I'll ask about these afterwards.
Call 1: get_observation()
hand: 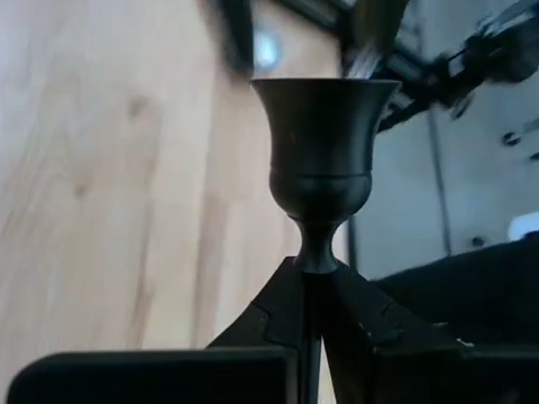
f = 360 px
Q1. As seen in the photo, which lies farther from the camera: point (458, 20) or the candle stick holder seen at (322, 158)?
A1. point (458, 20)

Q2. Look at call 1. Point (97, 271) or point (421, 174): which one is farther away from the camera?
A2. point (421, 174)

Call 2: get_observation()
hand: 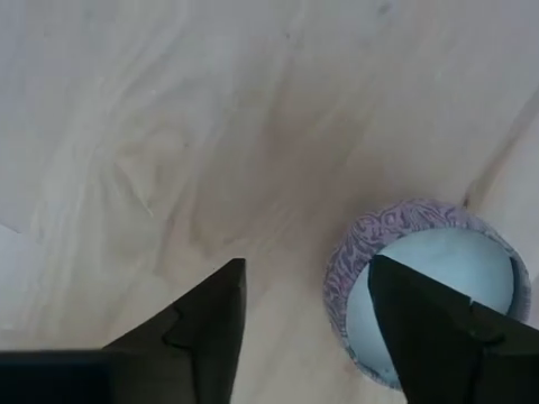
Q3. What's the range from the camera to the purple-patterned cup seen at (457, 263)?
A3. 0.117m

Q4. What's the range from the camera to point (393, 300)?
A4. 0.089m

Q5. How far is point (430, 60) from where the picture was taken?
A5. 0.126m

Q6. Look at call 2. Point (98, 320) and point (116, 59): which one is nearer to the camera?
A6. point (116, 59)

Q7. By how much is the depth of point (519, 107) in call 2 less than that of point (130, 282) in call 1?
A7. 0.150m

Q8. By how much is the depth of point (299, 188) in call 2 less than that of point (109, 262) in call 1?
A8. 0.137m

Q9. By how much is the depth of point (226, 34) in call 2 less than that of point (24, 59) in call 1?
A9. 0.156m

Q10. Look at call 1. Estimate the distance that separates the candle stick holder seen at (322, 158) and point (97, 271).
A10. 0.240m

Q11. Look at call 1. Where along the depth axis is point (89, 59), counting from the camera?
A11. 0.309m

